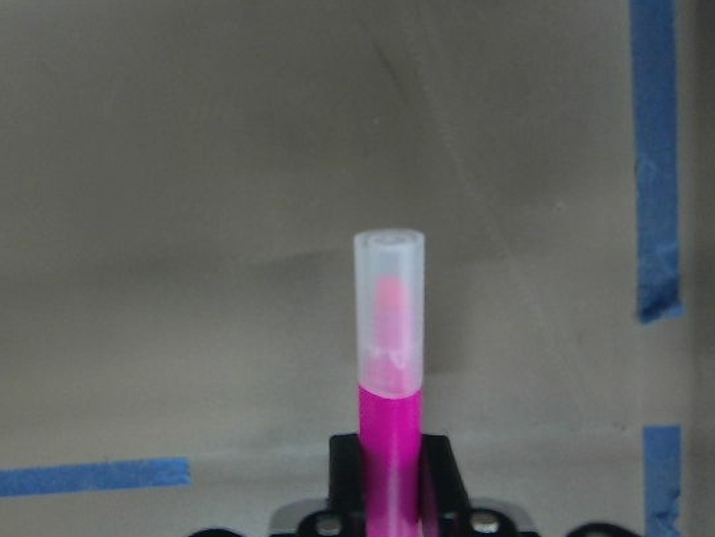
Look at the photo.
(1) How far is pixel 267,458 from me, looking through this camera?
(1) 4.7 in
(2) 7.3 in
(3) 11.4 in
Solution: 2
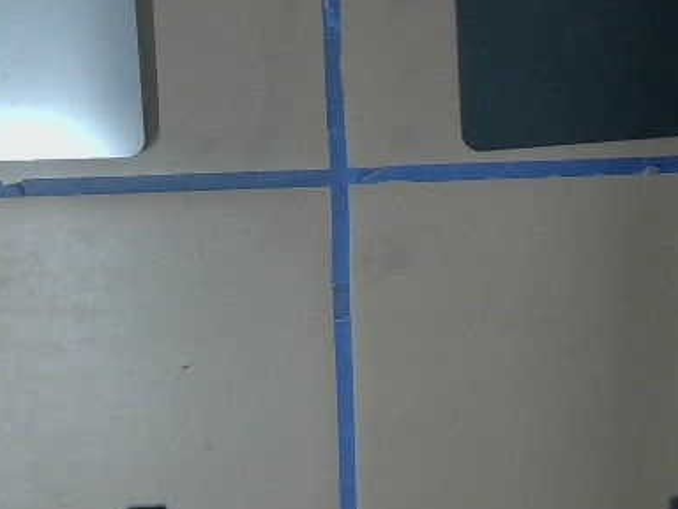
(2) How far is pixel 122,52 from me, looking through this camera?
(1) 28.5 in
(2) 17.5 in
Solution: 2
